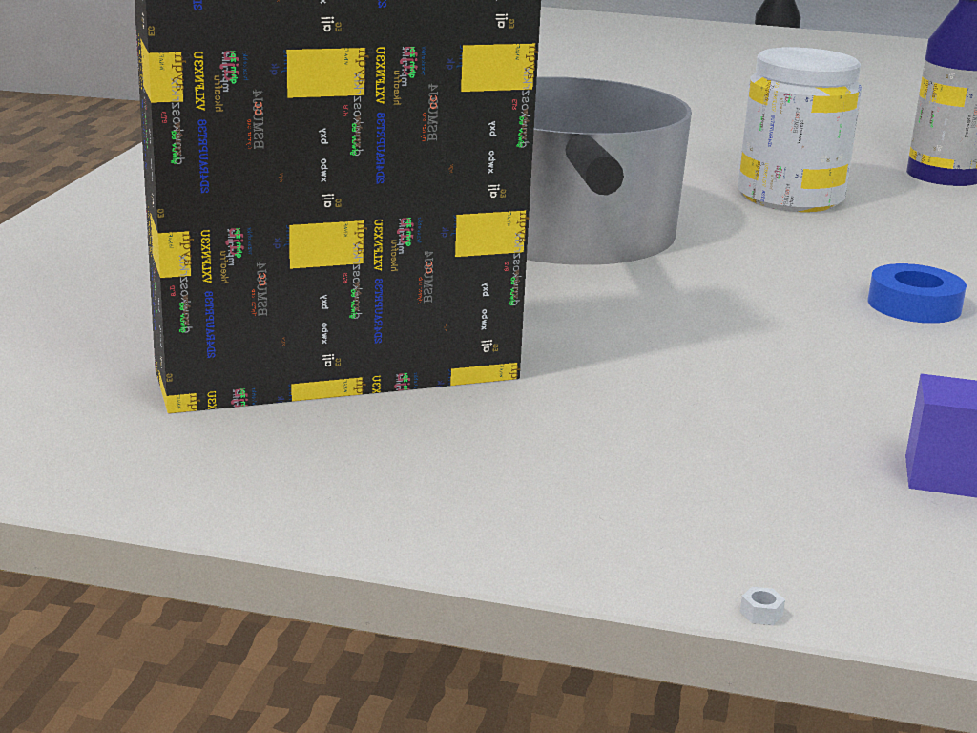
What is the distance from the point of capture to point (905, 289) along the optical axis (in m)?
0.950

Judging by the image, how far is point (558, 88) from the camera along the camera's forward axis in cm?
113.6

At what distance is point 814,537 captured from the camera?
69.0 cm

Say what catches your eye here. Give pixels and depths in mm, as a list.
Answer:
- jar (800, 129): 1124 mm

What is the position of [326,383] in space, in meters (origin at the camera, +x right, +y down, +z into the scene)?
(-0.089, 0.009, 0.802)

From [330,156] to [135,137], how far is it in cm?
357.3

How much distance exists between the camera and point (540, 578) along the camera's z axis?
0.647m

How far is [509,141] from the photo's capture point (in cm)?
77.9

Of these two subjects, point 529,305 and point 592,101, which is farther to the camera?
point 592,101

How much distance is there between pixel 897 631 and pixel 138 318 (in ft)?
1.647

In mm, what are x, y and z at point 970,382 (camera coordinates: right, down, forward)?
(248, 8, 746)

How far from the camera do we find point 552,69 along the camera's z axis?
1.593 metres

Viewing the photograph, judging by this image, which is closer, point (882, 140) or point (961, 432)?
point (961, 432)

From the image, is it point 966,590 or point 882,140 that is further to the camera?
point 882,140

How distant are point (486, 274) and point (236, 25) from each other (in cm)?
19.4

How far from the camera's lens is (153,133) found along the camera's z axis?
717 millimetres

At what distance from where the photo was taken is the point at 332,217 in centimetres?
76.4

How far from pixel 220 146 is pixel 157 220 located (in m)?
0.050
